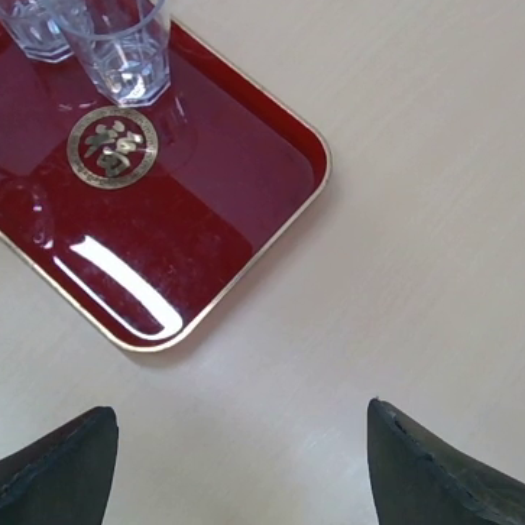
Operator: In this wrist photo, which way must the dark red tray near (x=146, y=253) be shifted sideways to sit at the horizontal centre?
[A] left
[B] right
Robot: B
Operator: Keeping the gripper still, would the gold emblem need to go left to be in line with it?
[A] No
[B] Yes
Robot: A
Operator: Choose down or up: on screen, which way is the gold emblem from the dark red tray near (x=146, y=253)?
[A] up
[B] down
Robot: A
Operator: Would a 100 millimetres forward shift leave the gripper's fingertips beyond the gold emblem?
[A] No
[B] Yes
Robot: A
